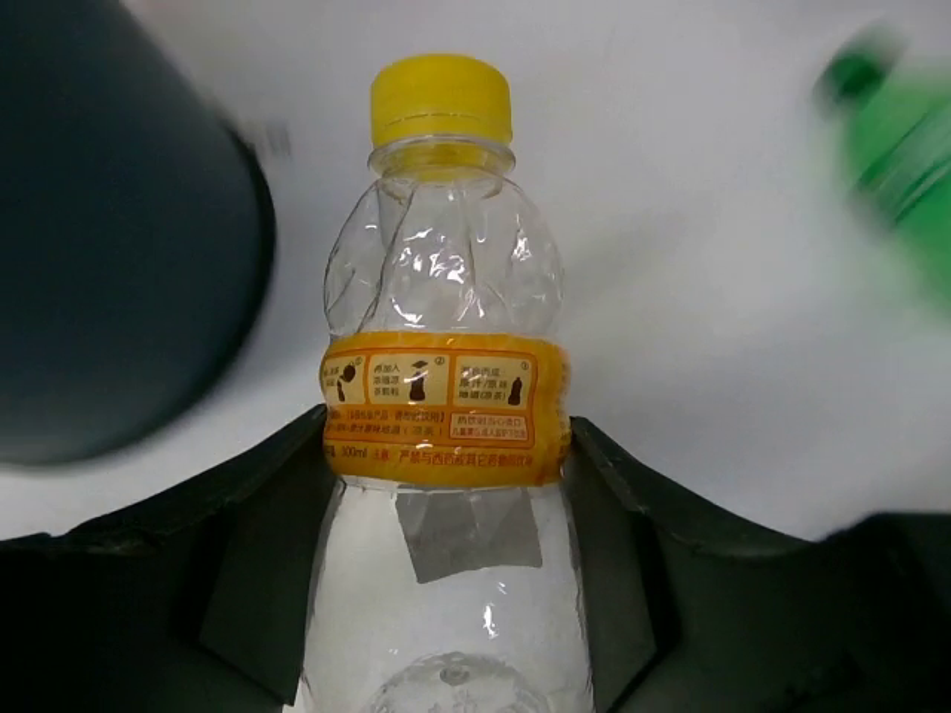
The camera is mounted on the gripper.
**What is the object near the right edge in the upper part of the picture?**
It is a green bottle, out of focus and partly cut off by the edge of the picture.

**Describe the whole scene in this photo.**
A clear plastic bottle with a yellow cap and an orange label sits between two black gripper fingers, over a pale surface. A large, dark, rounded object is at the upper left, and a blurry green bottle is at the upper right.

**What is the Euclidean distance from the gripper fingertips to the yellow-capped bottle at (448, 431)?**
I'd put it at 0.035 m.

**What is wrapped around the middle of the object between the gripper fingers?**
An orange label with printed writing and small pictures is wrapped around the clear bottle.

